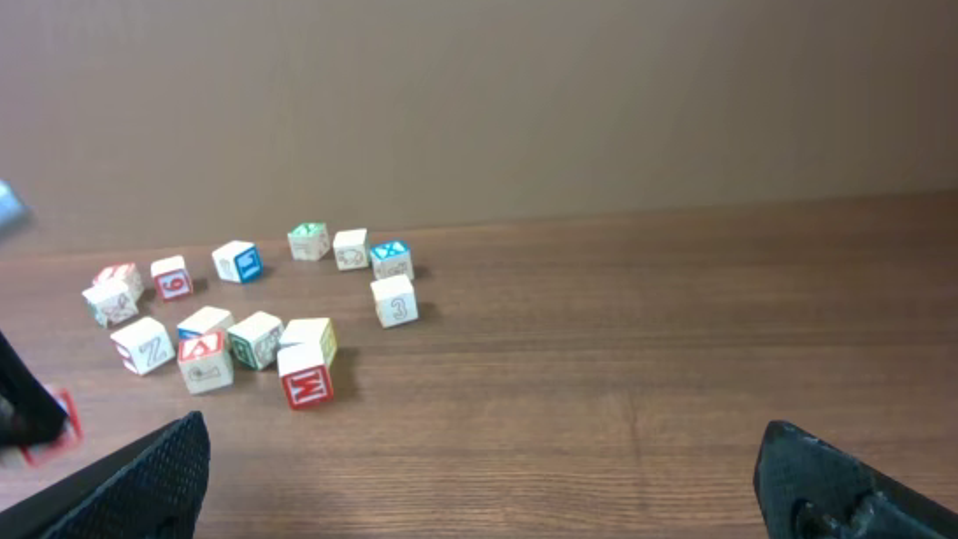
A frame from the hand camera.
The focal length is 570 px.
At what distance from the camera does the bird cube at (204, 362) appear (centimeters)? It's roughly 40.3 centimeters from the lens.
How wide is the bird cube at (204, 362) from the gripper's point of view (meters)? My estimate is 0.033 meters.
